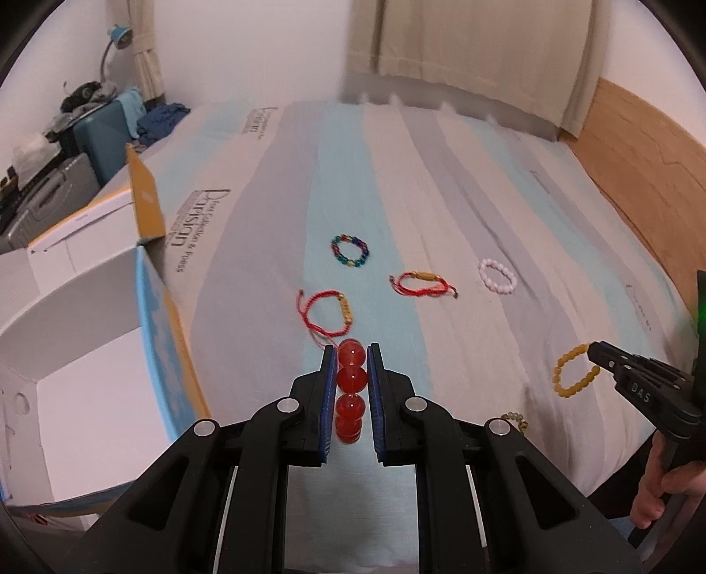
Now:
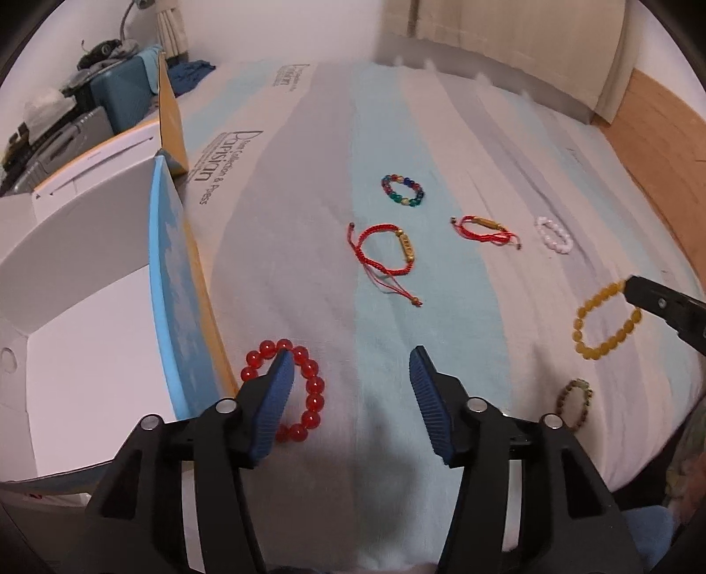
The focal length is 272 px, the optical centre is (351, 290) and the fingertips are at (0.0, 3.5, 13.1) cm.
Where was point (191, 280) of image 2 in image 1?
[174, 348]
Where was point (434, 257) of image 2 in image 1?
[371, 316]
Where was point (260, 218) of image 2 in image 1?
[227, 286]
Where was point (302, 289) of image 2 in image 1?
[261, 351]
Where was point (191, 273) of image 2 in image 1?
[174, 341]
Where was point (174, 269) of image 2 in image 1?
[161, 347]
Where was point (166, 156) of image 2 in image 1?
[143, 241]
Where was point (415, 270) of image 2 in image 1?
[352, 330]
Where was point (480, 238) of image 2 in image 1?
[416, 293]
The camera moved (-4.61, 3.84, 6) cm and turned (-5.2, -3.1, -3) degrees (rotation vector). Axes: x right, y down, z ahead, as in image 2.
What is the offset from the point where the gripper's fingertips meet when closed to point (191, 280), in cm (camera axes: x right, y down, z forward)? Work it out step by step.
Same point in image 1: (174, 348)
Lens distortion: too large to triangulate
Depth ≈ 18.2 cm
Right of the camera ≈ -12.2 cm
Down from the camera ≈ -0.8 cm
Offset = (right, down, depth) - fingertips = (-12.2, -0.8, 18.2) - (0.0, 3.5, 13.1) = (-12.2, -4.3, 5.1) cm
Is that point where the fingertips would close? no
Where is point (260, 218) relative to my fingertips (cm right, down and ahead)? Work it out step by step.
Same point in image 1: (227, 286)
Lens distortion: too large to triangulate
Depth ≈ 29.4 cm
Right of the camera ≈ -10.4 cm
Down from the camera ≈ -8.3 cm
Offset = (right, down, depth) - fingertips = (-10.4, -8.3, 29.4) - (0.0, 3.5, 13.1) = (-10.4, -11.8, 16.3) cm
Is that point where the fingertips would close? no
